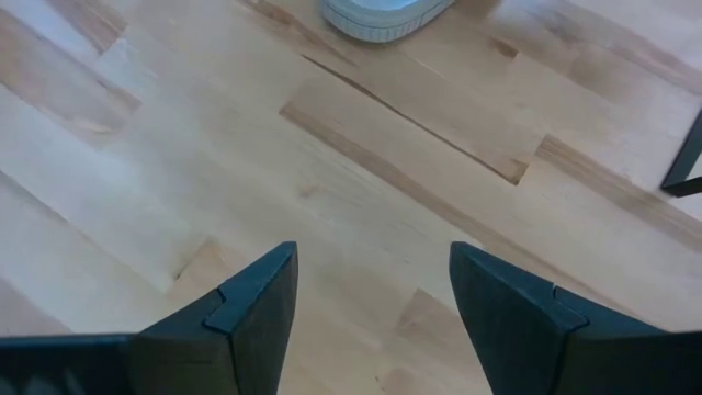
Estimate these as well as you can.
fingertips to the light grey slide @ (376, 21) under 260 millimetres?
Yes
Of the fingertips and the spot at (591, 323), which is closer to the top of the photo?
The fingertips
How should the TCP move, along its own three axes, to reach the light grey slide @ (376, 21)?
Right: 6 millimetres, up: 80 millimetres, forward: 151 millimetres
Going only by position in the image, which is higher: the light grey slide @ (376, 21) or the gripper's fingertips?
The light grey slide @ (376, 21)
